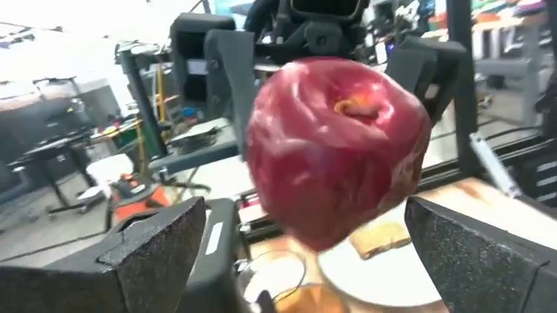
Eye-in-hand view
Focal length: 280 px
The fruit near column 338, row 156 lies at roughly 89 millimetres from the camera.
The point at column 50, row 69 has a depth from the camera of 4210 millimetres.
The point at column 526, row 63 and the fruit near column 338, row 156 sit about 2909 millimetres from each other.
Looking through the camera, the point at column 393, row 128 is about 94 millimetres away.
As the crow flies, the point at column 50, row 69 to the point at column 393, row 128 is 5578 millimetres.
